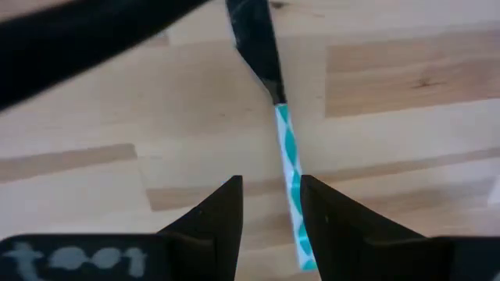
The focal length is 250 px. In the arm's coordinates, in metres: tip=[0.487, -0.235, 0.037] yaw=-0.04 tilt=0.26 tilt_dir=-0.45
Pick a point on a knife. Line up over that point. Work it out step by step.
Knife: pixel (285, 148)
Going straight down, the gripper lands at: (253, 146)
Offset right in the image ≈ 0.018 m
Offset up in the image ≈ -0.001 m
Image right, in the arm's axes = (cos(yaw), sin(yaw)) = (cos(-0.04), sin(-0.04)) = (0.999, -0.040)
Image up, in the arm's axes = (-sin(yaw), cos(yaw)) = (0.040, 0.999)
Move = offset right × image right + offset up × image up = 0.018 × (0.999, -0.040) + (-0.001) × (0.040, 0.999) = (0.018, -0.002) m
Goal = tip + move = (0.487, -0.235) + (0.018, -0.002) = (0.505, -0.237) m
Distance to move = √(0.018² + (-0.002)²) = 0.018 m
Lined up already (within 0.02 m)? 0.018 < 0.02, so yes
